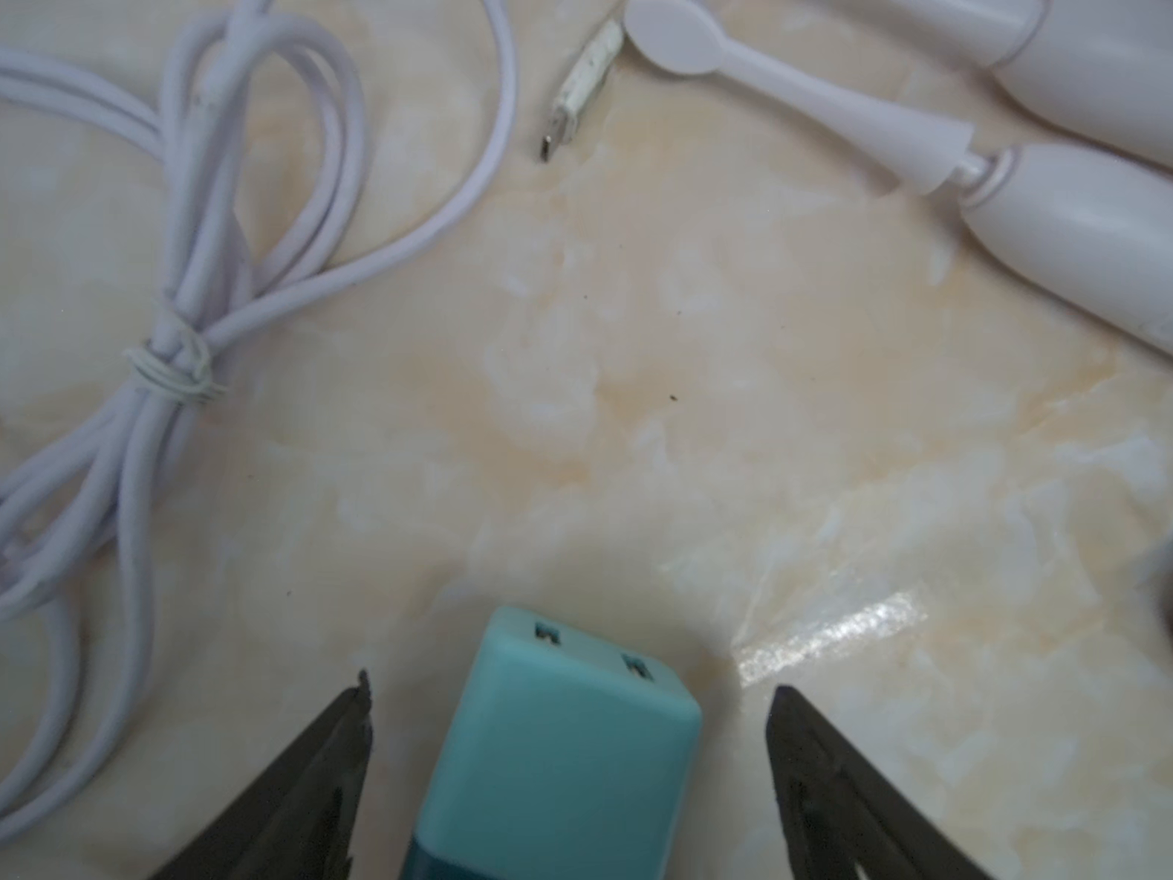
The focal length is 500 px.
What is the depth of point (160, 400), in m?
0.089
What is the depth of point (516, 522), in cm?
10.6
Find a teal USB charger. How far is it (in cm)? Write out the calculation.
Position in the image: (571, 741)
Edge pixels: (443, 745), (676, 817)
Span in pixels = √((676 − 443)² + (817 − 745)²) = 244 px
Actual span ≈ 3.8 cm
Distance = focal length × actual span / span in pixels = 500 × 3.8 / 244 = 7.8 cm
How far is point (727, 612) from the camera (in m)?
0.107
